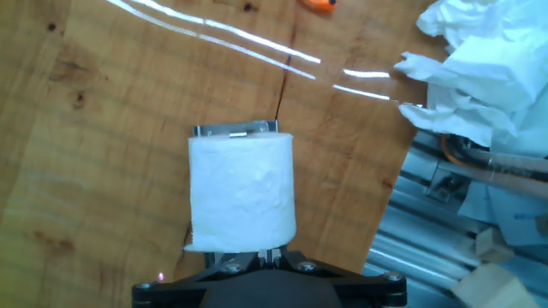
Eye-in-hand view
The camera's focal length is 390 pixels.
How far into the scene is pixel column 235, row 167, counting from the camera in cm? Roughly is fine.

36 centimetres

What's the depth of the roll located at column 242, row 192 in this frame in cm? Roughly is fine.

36 centimetres

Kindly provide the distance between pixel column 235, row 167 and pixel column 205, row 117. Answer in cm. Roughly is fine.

14 centimetres

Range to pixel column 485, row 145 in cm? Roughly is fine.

43 centimetres

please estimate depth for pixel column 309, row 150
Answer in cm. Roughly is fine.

48 centimetres

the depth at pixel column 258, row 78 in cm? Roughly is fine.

47 centimetres

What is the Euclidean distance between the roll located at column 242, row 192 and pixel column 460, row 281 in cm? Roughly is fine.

33 centimetres

